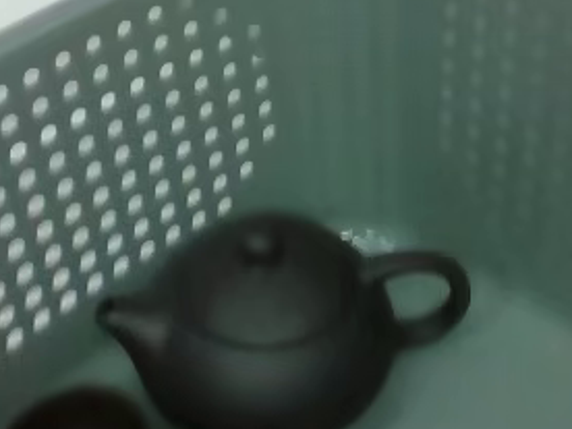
<question>Who is nearer to the camera, point (461, 318) or point (112, 40)?
A: point (461, 318)
B: point (112, 40)</question>
<answer>B: point (112, 40)</answer>
<question>How far away does the dark teapot at pixel (266, 347) sit from the point where this was shot?
A: 0.219 metres
B: 0.069 metres
C: 0.390 metres
D: 0.123 metres</question>
<answer>C: 0.390 metres</answer>
<question>Compute the depth of point (380, 369) in camera coordinates.
A: 0.409 metres
B: 0.857 metres</question>
<answer>A: 0.409 metres</answer>
<question>How far does point (510, 36) lie from the point of view of this shot?
A: 0.380 metres
B: 0.674 metres</question>
<answer>A: 0.380 metres</answer>
<question>Estimate the distance that separates point (367, 415) and the dark teapot at pixel (266, 347).
A: 0.032 metres
B: 0.050 metres
C: 0.020 metres
D: 0.078 metres</question>
<answer>B: 0.050 metres</answer>
<question>what's the real distance point (15, 239) to point (112, 40)
A: 0.032 metres
B: 0.016 metres
C: 0.068 metres</question>
<answer>C: 0.068 metres</answer>
<question>What depth does the camera see point (15, 239) at?
A: 0.380 metres
B: 3.944 metres
C: 1.807 metres
D: 0.828 metres</question>
<answer>A: 0.380 metres</answer>
<question>Point (197, 121) is how far from the camera?
A: 0.760 metres
B: 2.691 metres
C: 1.430 metres
D: 0.404 metres</question>
<answer>D: 0.404 metres</answer>
